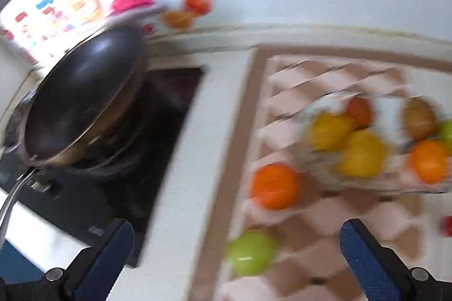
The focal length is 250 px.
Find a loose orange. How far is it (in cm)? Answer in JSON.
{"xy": [275, 186], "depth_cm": 30.9}
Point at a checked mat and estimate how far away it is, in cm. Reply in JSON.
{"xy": [300, 300], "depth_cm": 26.8}
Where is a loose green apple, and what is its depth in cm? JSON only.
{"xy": [252, 252], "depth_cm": 27.7}
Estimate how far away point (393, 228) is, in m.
0.281
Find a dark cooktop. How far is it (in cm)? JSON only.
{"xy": [134, 163], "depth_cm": 42.6}
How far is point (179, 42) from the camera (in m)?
0.537
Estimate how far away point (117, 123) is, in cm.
35.4
